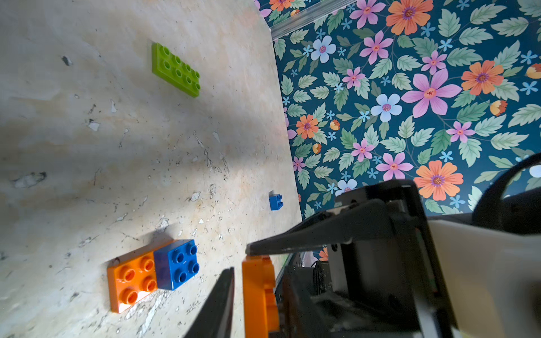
The lime-green brick seen at column 175, row 68 is the target; the vertical direction the blue square brick seen at column 175, row 263 needs to travel in the image is up.
To sit at the horizontal centre of the frame, the blue square brick seen at column 175, row 263 should move right.
